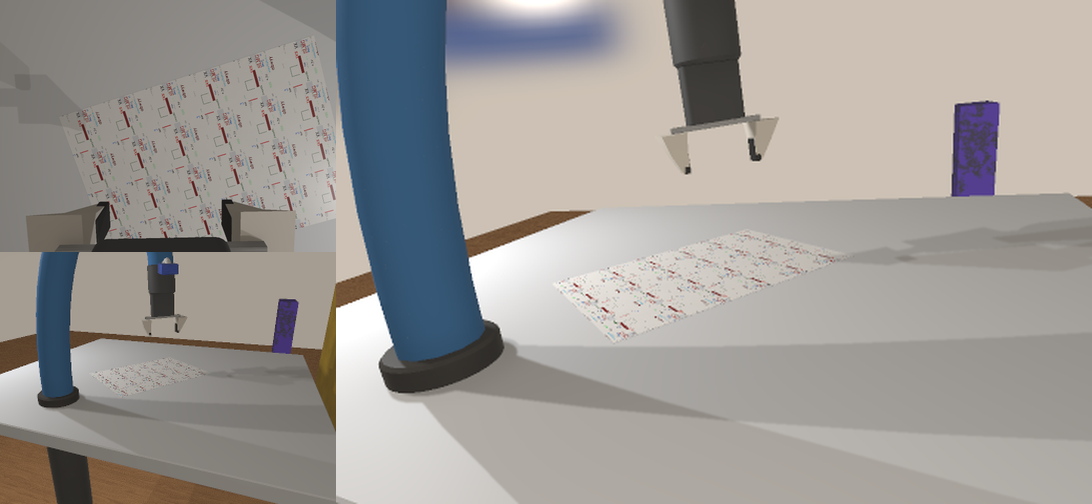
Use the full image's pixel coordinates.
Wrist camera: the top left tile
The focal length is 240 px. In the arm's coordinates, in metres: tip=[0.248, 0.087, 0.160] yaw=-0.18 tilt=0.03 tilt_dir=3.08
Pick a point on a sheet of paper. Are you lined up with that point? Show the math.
Sheet of paper: pixel (215, 147)
Spot straight below the gripper: (173, 165)
Error right in the image ≈ 0.049 m
Error up in the image ≈ 0.021 m
Image right, in the arm's axes = (cos(yaw), sin(yaw)) = (cos(-0.18), sin(-0.18)) = (0.984, -0.179)
Image up, in the arm's axes = (-sin(yaw), cos(yaw)) = (0.179, 0.984)
Move = error right × image right + error up × image up = 0.049 × (0.984, -0.179) + 0.021 × (0.179, 0.984) = (0.052, 0.012) m
Target = tip + move = (0.248, 0.087) + (0.052, 0.012) = (0.300, 0.099) m
Length of the move = √(0.052² + 0.012²) = 0.053 m
Lined up (within 0.02 m)? 0.053 ≥ 0.02, so no
